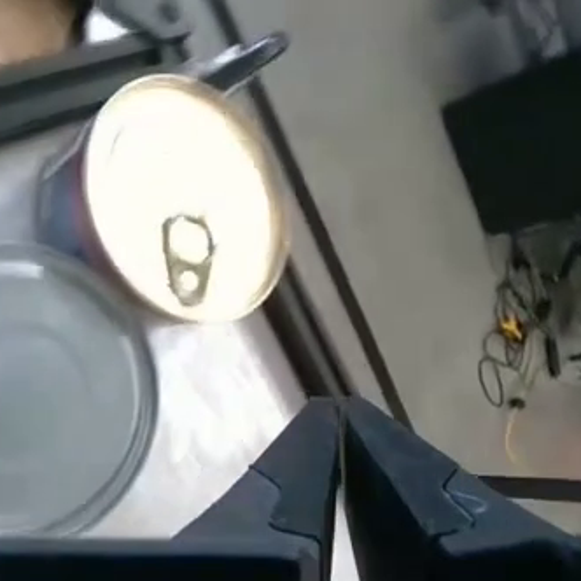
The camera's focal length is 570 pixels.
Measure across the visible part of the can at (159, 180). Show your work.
Real span ~ 8.7 cm
Edge pixels: (41, 184), (279, 177)
Span in the image = sqrt((279 - 41)**2 + (184 - 177)**2) = 238 px
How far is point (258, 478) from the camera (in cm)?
7.2
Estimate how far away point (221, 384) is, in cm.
25.1
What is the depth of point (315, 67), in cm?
177.0
